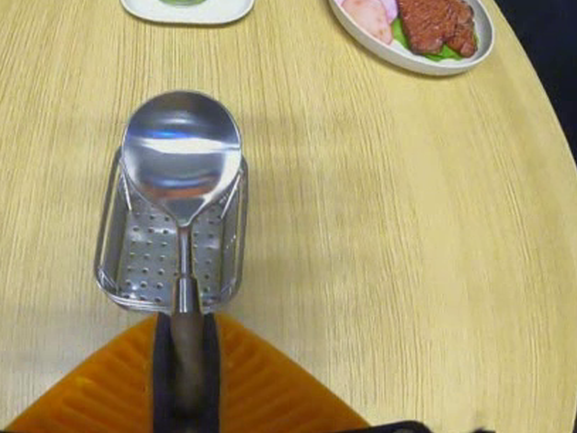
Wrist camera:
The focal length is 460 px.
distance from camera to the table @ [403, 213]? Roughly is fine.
~37 cm
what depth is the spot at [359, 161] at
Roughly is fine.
~38 cm
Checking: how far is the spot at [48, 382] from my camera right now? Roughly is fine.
~27 cm
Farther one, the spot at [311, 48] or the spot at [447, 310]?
The spot at [311, 48]
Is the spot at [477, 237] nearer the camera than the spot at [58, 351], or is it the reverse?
The spot at [58, 351]
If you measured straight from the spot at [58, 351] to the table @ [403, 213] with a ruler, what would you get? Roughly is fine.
~29 cm
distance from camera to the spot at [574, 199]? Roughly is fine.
~42 cm
